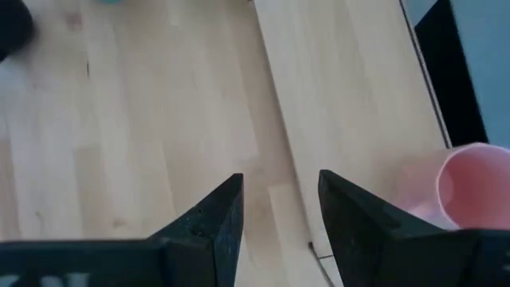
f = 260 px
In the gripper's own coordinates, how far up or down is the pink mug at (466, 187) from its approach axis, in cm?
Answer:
down by 9.7 centimeters
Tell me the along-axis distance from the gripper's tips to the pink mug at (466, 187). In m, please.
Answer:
0.167 meters
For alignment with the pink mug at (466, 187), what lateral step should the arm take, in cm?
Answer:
right by 23.5 centimeters
